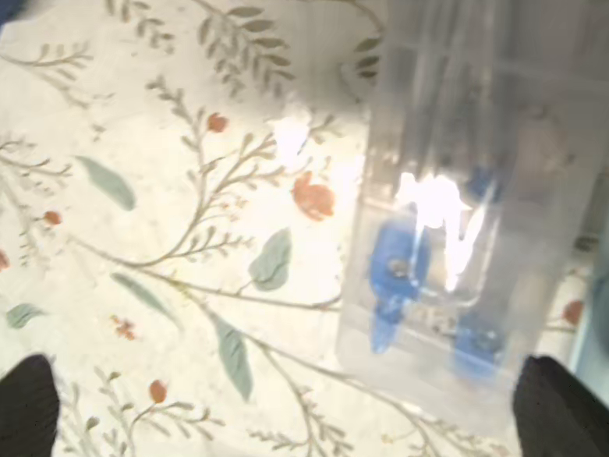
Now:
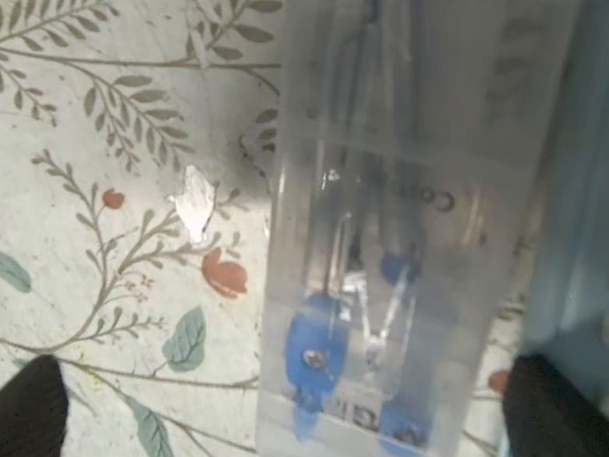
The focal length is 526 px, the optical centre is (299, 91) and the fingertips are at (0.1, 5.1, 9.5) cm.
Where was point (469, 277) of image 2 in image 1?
[553, 201]
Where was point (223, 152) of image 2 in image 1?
[322, 79]
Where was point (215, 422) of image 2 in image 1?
[293, 342]
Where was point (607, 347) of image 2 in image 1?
out of view
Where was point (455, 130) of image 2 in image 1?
[550, 50]
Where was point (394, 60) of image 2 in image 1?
out of view
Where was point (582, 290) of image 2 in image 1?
out of view
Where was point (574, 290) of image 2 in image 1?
out of view
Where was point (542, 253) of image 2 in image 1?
out of view
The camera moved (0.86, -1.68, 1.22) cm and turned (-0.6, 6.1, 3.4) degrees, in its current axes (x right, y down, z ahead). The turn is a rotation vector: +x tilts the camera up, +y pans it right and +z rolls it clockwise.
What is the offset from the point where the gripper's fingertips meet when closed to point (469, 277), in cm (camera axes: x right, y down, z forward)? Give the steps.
Same point in image 1: (553, 201)
Lens distortion: small
Without the rotation = (553, 201) rotated by (0.6, -6.1, -3.4) degrees = (492, 178)
Disparity in y = 178 − 277 = -99 px
Pixels from centre = 178 − 91 = 87 px
Depth = (focal length × move down − pixels from centre × move ahead) / disparity = (526 × (-1.68) − 87 × 1.22) / (-99) = (-883.68 − 106.14) / (-99) = -989.82 / (-99) = 10.0 cm
Right of the camera ≈ 3.2 cm
Down from the camera ≈ 3.3 cm
Offset = (right, down, depth) − fingertips = (3.2, 3.3, 10.0) − (0.1, 5.1, 9.5) = (3.1, -1.8, 0.5) cm
Would closing now pinch that exact spot? maybe
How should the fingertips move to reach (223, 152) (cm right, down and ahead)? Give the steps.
Same point in image 1: (322, 79)
Lens distortion: small
Without the rotation = (322, 79) rotated by (0.6, -6.1, -3.4) degrees = (265, 74)
Disparity in y = 74 − 152 = -78 px
Pixels from centre = 74 − 91 = -17 px
Depth = (focal length × move down − pixels from centre × move ahead) / disparity = (526 × (-1.68) − (-17) × 1.22) / (-78) = (-883.68 − (-20.74)) / (-78) = -862.94 / (-78) = 11.1 cm
Right of the camera = (x − centre x) × depth / focal length = (223 − 299) × 11.1 / 526 = -1.6 cm
Down from the camera = (y − centre y) × depth / focal length = (152 − 91) × 11.1 / 526 = 1.3 cm
Offset = (right, down, depth) − fingertips = (-1.6, 1.3, 11.1) − (0.1, 5.1, 9.5) = (-1.7, -3.8, 1.6) cm
Would closing now pinch that exact spot? no
